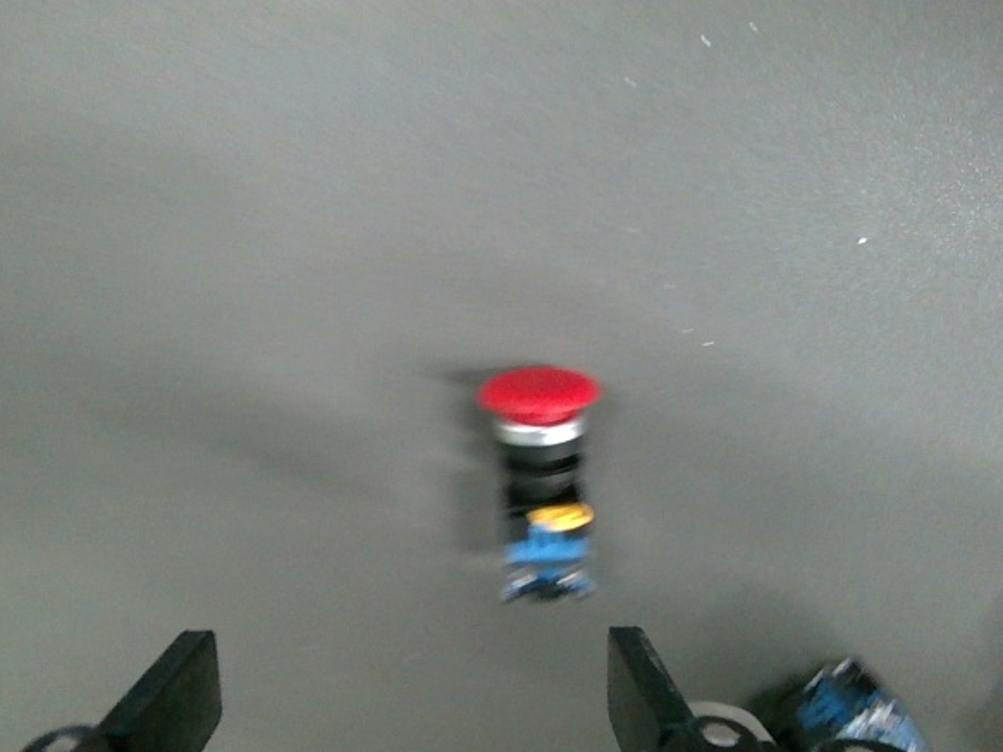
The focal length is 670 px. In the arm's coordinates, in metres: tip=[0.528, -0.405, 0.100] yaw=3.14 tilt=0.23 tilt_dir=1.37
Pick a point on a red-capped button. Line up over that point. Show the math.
Red-capped button: at (542, 396)
Spot straight below the gripper: (442, 497)
Offset right in the picture ≈ 0.036 m
Offset up in the picture ≈ 0.048 m
Picture right, in the arm's axes = (cos(yaw), sin(yaw)) = (cos(3.14), sin(3.14)) = (-1.000, 0.002)
Picture up, in the arm's axes = (-sin(yaw), cos(yaw)) = (-0.002, -1.000)
Move = offset right × picture right + offset up × picture up = 0.036 × (-1.000, 0.002) + 0.048 × (-0.002, -1.000) = (-0.036, -0.048) m
New position = tip + move = (0.528, -0.405) + (-0.036, -0.048) = (0.492, -0.453) m
Length of the move = √((-0.036)² + (-0.048)²) = 0.060 m
Lined up before the move (within 0.02 m)? 0.060 ≥ 0.02, so no
